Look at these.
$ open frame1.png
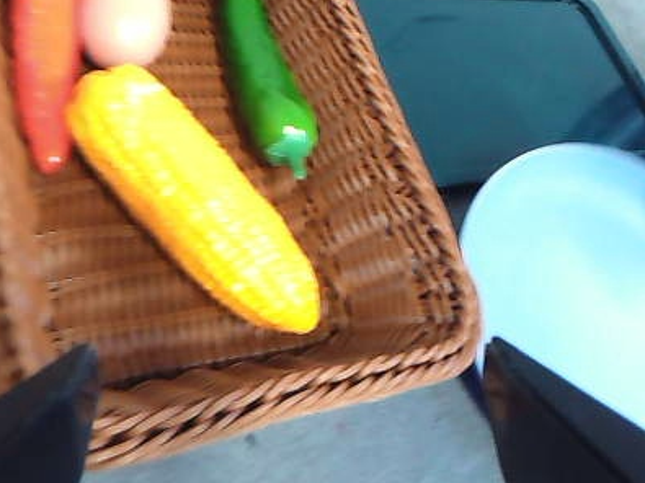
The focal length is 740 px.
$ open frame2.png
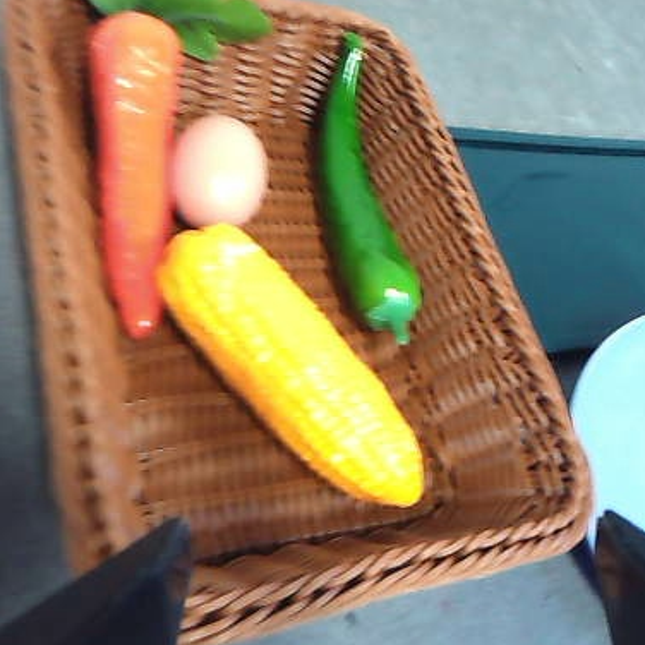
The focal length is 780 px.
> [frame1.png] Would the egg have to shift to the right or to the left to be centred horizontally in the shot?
right
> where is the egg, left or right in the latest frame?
left
